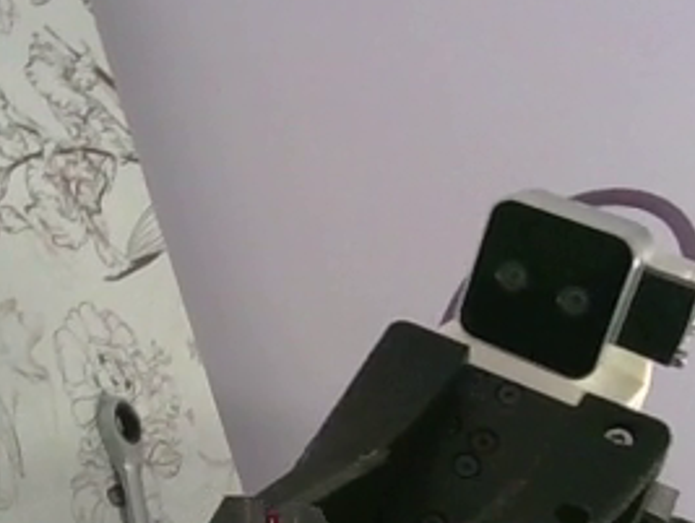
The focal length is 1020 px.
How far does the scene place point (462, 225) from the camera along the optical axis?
0.784m

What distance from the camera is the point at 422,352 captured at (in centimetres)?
25.6

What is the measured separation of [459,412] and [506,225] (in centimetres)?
5.7

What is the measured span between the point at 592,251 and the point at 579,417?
52 millimetres

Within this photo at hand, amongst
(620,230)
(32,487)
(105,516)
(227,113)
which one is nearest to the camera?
(620,230)

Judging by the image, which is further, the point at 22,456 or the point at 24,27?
the point at 24,27

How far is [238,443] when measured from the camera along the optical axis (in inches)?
31.53

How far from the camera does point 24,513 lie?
0.529 metres

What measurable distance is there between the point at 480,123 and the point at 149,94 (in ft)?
0.878

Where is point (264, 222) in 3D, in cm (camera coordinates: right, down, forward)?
(-6.7, -2.9, 81.6)

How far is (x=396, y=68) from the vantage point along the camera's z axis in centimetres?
80.7

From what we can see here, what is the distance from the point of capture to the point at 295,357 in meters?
0.800

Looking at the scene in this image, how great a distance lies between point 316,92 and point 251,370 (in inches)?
8.79

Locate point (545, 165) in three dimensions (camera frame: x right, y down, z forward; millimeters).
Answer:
(144, -69, 774)

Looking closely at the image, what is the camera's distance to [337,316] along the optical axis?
0.796 metres

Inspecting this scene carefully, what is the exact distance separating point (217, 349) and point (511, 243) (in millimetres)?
556

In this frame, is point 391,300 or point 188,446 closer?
point 188,446

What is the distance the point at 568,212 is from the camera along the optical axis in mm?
282

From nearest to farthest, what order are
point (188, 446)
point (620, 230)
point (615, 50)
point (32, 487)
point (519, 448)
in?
point (519, 448) → point (620, 230) → point (32, 487) → point (188, 446) → point (615, 50)

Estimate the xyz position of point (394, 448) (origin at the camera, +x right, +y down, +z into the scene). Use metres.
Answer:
(0.010, 0.042, 0.226)

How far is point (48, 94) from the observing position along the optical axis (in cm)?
72.2

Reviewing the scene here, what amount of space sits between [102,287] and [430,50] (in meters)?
0.308
